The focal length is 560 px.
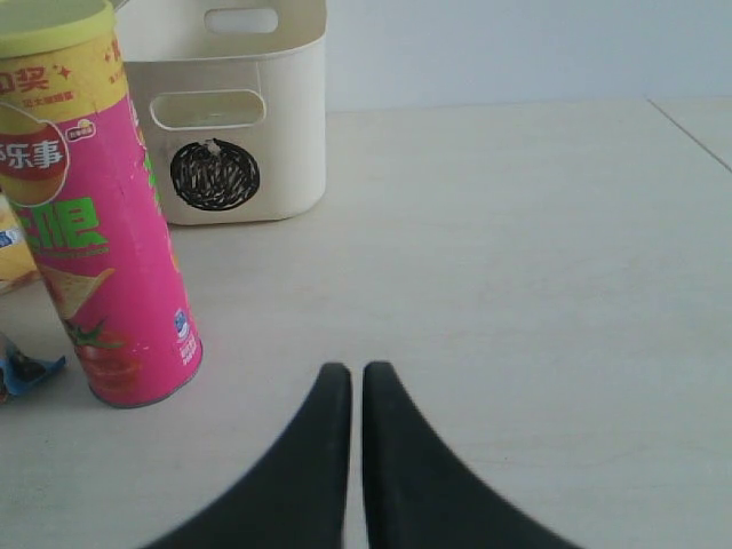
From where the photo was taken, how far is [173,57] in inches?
23.21

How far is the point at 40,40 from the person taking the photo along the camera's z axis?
21.0cm

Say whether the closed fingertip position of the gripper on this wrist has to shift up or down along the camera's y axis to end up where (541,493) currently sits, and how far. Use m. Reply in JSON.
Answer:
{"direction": "down", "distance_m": 0.086}

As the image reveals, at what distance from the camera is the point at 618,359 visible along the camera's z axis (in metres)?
0.341

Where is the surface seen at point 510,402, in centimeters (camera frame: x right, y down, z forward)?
(8.2, 8.5, 31.8)

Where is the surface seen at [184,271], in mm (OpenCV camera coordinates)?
(-135, 16, 424)

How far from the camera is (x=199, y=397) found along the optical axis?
1.077 ft

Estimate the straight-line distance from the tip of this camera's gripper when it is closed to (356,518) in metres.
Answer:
0.176

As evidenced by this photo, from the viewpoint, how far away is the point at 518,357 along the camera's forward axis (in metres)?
0.344

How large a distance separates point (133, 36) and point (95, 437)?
0.362 m

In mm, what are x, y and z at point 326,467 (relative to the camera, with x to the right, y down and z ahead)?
(-5, 30, 78)

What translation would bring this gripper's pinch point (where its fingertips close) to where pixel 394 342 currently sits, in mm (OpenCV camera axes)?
(19, 26, 236)

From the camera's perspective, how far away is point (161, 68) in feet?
1.238

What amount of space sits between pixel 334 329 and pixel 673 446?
0.200 meters

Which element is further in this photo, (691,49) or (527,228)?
(691,49)

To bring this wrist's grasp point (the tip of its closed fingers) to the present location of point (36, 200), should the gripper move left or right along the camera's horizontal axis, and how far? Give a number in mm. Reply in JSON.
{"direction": "left", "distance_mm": 139}

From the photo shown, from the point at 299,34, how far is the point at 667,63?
405 millimetres

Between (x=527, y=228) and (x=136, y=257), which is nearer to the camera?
(x=136, y=257)

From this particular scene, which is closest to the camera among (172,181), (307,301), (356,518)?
(356,518)

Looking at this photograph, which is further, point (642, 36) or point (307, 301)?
point (642, 36)

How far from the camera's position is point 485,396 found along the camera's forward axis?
321mm

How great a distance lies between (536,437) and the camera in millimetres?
299

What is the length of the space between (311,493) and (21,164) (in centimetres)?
21.8

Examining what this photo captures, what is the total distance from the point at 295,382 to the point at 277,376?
1.2cm

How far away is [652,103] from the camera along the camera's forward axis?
64.4cm

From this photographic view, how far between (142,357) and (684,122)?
1.890ft

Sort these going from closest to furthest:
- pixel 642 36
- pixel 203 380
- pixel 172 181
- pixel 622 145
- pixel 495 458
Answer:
pixel 495 458 < pixel 203 380 < pixel 172 181 < pixel 622 145 < pixel 642 36
